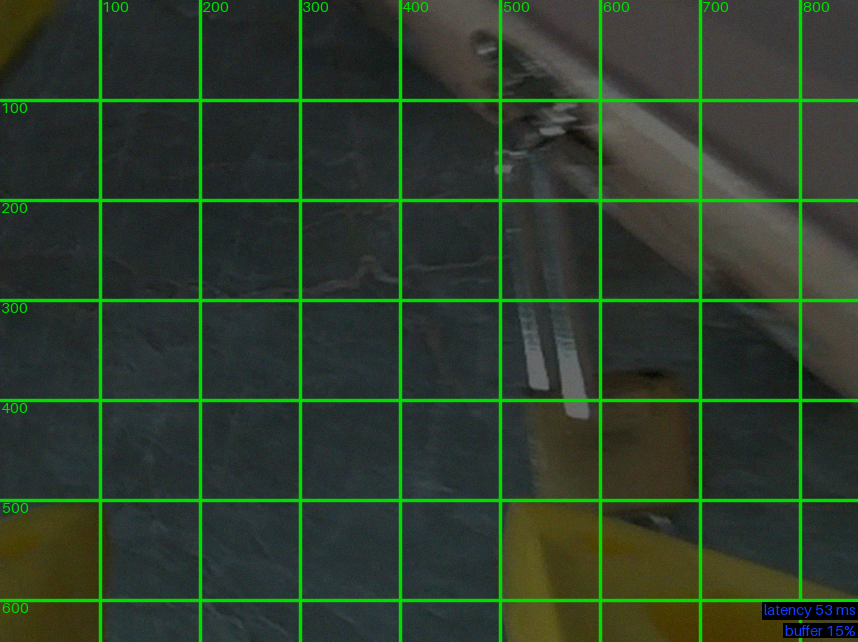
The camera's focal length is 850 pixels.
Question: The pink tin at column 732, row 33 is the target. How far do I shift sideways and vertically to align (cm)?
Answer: Adjust 5.5 cm to the right and 4.7 cm up.

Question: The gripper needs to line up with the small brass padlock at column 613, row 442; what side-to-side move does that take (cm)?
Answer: 5.9 cm to the right, more or less.

